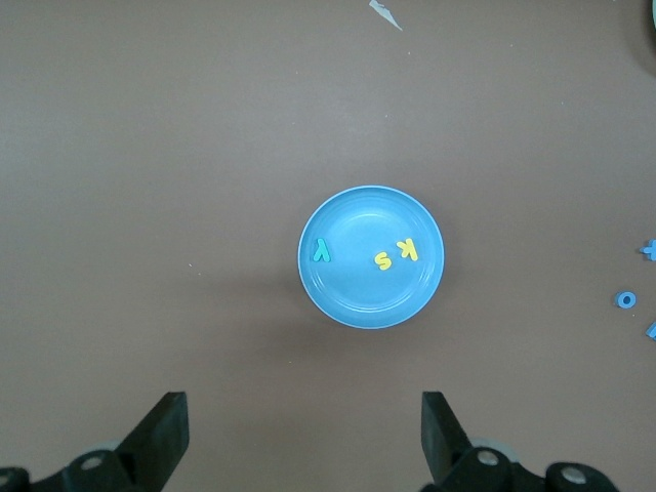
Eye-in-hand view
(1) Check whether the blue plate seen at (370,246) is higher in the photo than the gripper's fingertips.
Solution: yes
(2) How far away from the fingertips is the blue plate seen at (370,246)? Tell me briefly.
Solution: roughly 401 millimeters
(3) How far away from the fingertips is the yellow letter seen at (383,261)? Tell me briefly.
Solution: roughly 401 millimeters
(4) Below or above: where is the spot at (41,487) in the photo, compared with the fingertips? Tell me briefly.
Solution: In the photo, the spot at (41,487) is below the fingertips.
